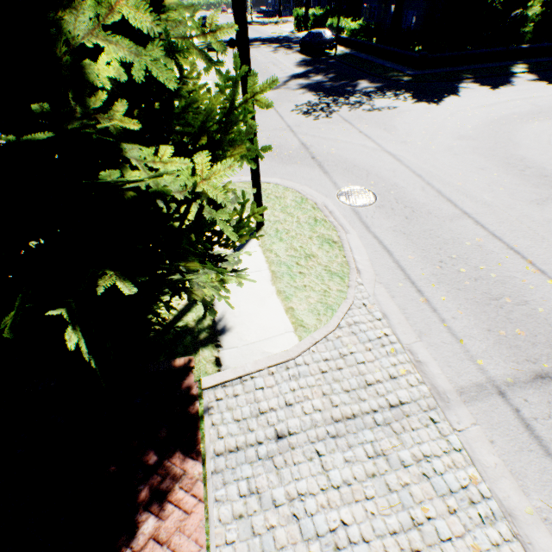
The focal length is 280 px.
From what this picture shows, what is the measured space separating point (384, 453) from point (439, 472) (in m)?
0.66

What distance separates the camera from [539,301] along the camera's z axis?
5.21 meters

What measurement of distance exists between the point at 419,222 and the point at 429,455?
214 inches

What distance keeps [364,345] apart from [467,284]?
272cm

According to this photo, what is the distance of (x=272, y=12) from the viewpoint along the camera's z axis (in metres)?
61.6

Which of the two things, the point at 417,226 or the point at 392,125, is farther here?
the point at 392,125

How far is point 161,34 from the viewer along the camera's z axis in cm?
371

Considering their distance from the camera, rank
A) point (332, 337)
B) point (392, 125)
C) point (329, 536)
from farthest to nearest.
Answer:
point (392, 125) → point (332, 337) → point (329, 536)

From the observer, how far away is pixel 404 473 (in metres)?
3.44

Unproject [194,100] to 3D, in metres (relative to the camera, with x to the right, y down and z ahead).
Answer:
(-0.80, -1.72, 2.70)

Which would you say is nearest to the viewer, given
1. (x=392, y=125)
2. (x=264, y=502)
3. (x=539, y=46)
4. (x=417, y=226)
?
(x=264, y=502)

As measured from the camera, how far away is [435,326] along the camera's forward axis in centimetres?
491

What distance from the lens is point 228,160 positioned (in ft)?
6.40

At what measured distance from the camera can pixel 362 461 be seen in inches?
139

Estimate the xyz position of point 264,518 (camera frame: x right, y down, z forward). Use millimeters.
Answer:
(-135, 2823, 3209)

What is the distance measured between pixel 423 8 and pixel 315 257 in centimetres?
3838

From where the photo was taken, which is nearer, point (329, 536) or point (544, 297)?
point (329, 536)

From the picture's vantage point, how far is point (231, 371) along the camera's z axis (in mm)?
4418

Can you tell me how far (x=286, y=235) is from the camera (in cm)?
678

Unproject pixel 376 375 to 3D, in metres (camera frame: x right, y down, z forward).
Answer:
(1.57, 1.56, 4.31)

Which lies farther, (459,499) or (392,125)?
(392,125)

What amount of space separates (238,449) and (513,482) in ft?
11.2

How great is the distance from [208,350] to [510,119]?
616 inches
